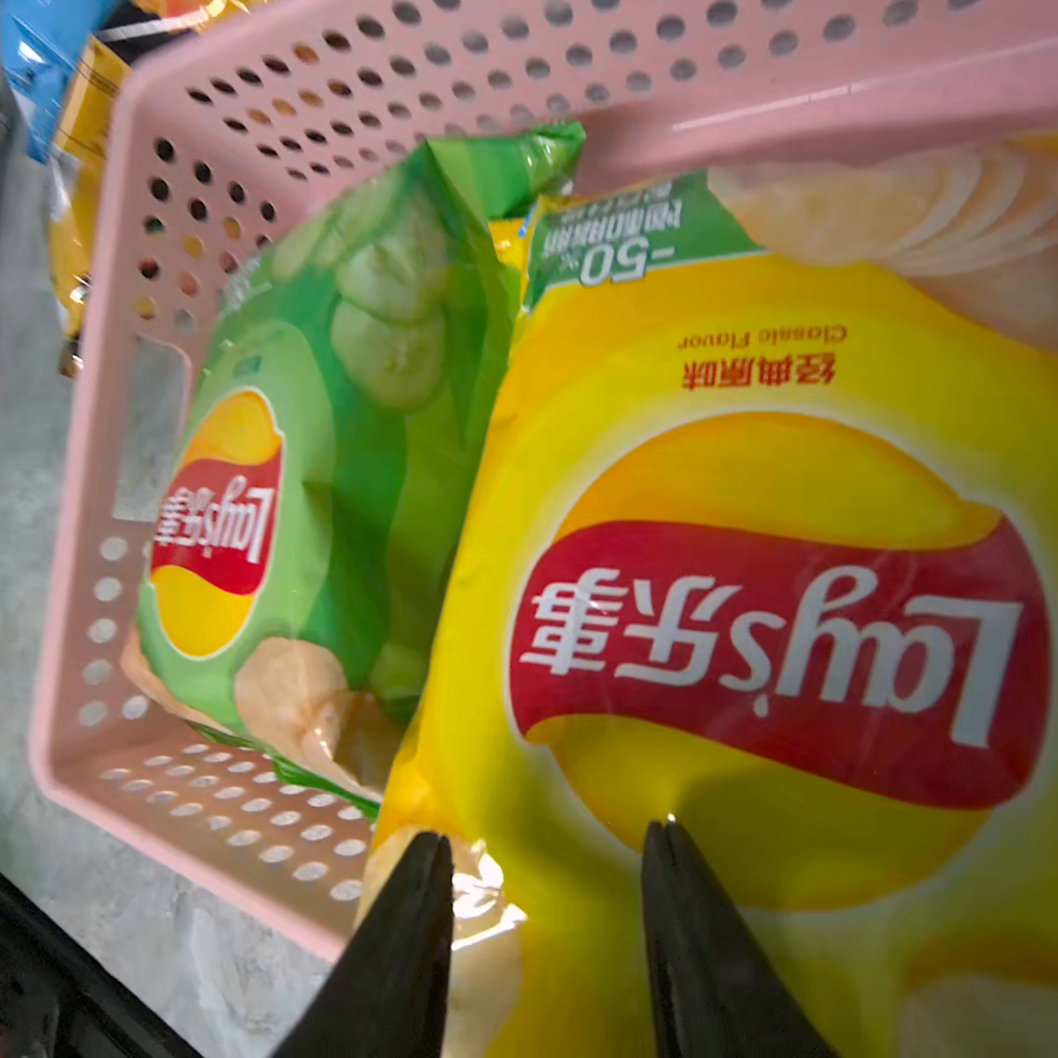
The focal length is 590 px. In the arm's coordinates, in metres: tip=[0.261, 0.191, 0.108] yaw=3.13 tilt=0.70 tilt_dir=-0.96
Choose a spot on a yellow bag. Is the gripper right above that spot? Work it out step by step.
Yellow bag: at (806, 622)
Going straight down, the gripper lands at: (561, 840)
Gap right in the picture ≈ 0.039 m
Gap up in the picture ≈ 0.035 m
Picture right, in the arm's axes = (cos(yaw), sin(yaw)) = (cos(3.13), sin(3.13)) = (-1.000, 0.012)
Picture up, in the arm's axes = (-sin(yaw), cos(yaw)) = (-0.012, -1.000)
Move = gap right * picture right + gap up * picture up = 0.039 * (-1.000, 0.012) + 0.035 * (-0.012, -1.000) = (-0.039, -0.035) m
Target = tip + move = (0.261, 0.191) + (-0.039, -0.035) = (0.222, 0.156) m
Distance to move = sqrt((-0.039)^2 + (-0.035)^2) = 0.052 m
Lined up (within 0.02 m)? 0.052 >= 0.02, so no
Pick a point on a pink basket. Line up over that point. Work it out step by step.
Pink basket: at (277, 108)
Going straight down, the gripper lands at: (561, 840)
Gap right in the picture ≈ -0.139 m
Gap up in the picture ≈ 0.206 m
Picture right, in the arm's axes = (cos(yaw), sin(yaw)) = (cos(3.13), sin(3.13)) = (-1.000, 0.012)
Picture up, in the arm's axes = (-sin(yaw), cos(yaw)) = (-0.012, -1.000)
Move = gap right * picture right + gap up * picture up = -0.139 * (-1.000, 0.012) + 0.206 * (-0.012, -1.000) = (0.137, -0.208) m
Target = tip + move = (0.261, 0.191) + (0.137, -0.208) = (0.398, -0.017) m
Distance to move = sqrt(0.137^2 + (-0.208)^2) = 0.249 m
Lined up to begin with (within 0.02 m)? 0.249 >= 0.02, so no
